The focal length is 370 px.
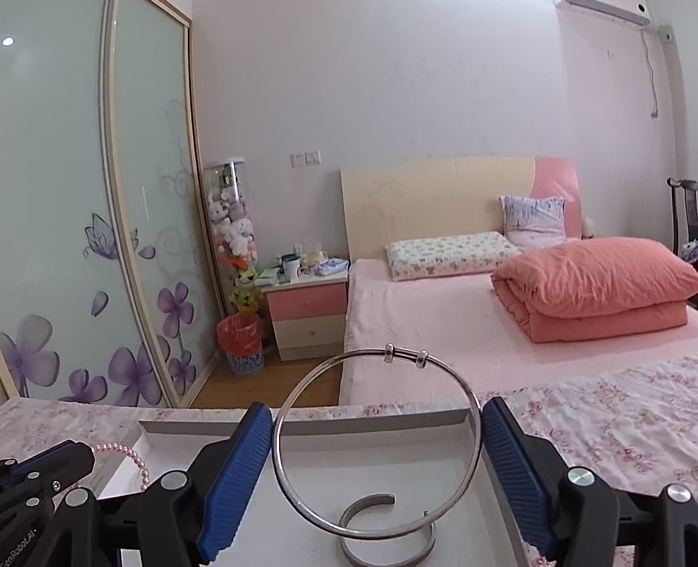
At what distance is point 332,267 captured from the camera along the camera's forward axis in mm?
2024

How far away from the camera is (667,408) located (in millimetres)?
244

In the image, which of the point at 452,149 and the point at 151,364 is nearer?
the point at 151,364

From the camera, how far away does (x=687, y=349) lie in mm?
744

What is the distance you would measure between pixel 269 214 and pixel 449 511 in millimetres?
2118

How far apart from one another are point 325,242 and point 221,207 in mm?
656

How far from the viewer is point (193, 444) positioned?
0.995ft

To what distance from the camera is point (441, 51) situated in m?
1.853

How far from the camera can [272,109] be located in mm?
2003

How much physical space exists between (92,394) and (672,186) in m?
3.133

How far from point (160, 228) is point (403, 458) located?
1760 millimetres

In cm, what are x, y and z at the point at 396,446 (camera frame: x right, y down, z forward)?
(3.9, 13.6, 28.3)

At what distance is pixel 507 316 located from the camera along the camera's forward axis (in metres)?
1.208

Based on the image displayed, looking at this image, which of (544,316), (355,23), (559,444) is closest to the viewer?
(559,444)

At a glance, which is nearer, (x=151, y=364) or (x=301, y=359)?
(x=151, y=364)

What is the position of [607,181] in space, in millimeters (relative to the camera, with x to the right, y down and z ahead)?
(1748, -748, 1984)

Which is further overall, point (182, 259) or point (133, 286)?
point (182, 259)

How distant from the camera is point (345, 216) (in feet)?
6.822

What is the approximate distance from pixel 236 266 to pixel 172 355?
657 millimetres

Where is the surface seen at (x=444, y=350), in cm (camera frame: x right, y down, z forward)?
(28.4, 19.9, 105.9)

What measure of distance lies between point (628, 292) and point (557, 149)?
149.5 cm

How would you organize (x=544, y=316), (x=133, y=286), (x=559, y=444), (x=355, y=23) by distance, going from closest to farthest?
(x=559, y=444)
(x=544, y=316)
(x=133, y=286)
(x=355, y=23)

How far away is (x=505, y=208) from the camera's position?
6.368ft
